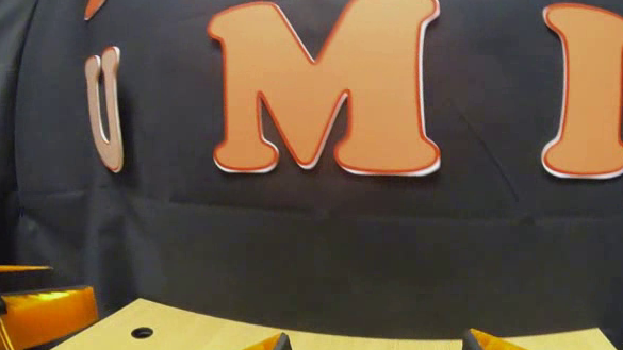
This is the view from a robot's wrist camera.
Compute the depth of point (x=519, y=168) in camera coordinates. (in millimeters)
I'd estimate 415mm.
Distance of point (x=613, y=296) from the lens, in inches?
Point (x=613, y=296) sits about 16.0in away.
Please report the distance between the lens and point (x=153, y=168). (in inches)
I'd say 24.3in.
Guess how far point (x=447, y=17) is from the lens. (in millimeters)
It's roughly 388mm from the lens.
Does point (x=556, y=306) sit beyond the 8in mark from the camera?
Yes.
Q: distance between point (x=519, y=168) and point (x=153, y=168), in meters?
Looks like 0.637m.
